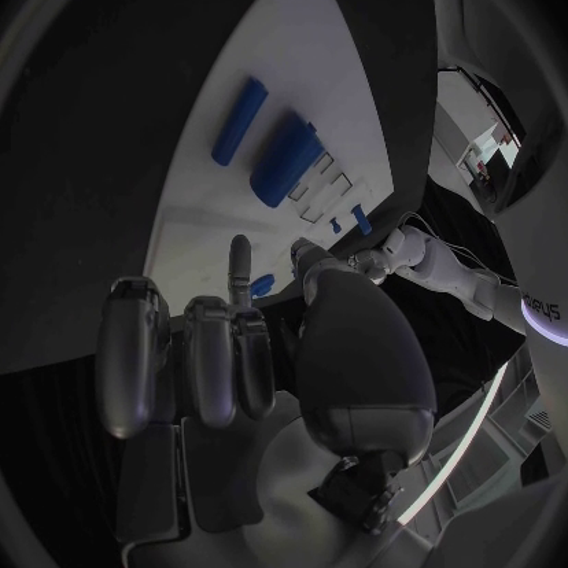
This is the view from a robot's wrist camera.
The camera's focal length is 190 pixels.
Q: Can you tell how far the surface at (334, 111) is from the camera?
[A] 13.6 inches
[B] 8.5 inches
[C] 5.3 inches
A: C
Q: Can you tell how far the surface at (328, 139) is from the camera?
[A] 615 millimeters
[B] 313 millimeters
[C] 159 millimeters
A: C
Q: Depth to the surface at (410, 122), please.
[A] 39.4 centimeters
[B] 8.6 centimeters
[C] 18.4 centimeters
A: C
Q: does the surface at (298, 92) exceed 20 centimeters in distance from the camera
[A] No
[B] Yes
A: A
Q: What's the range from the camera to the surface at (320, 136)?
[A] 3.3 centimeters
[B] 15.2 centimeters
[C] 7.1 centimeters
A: B
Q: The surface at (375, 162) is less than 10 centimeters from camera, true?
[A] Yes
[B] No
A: B
